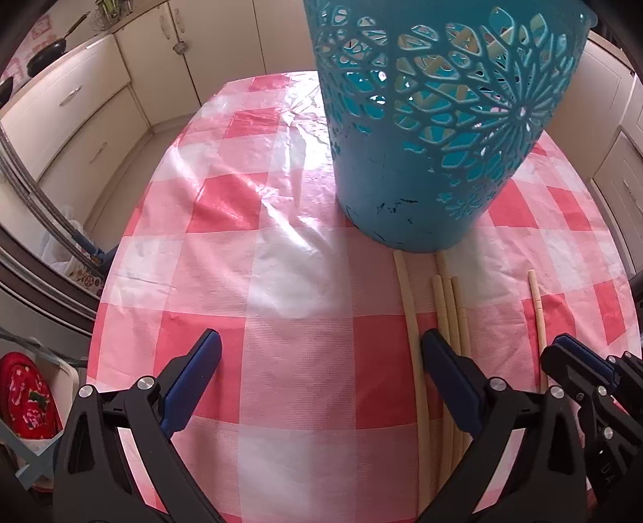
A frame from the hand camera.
* **camera depth of point (x=457, y=240):** 5.2 inches
* **depth reading for point (x=201, y=447):** 3.4 inches
* **Euclidean distance point (x=457, y=240) to point (x=180, y=119):** 56.3 inches
* **proximity winner point (x=209, y=167) vs point (x=341, y=371):** point (x=341, y=371)
* **point (x=351, y=454) depth:** 3.4 inches
* **which farther point (x=180, y=119) or point (x=416, y=300):** point (x=180, y=119)
* **point (x=209, y=167) distance from point (x=416, y=300):** 7.3 inches
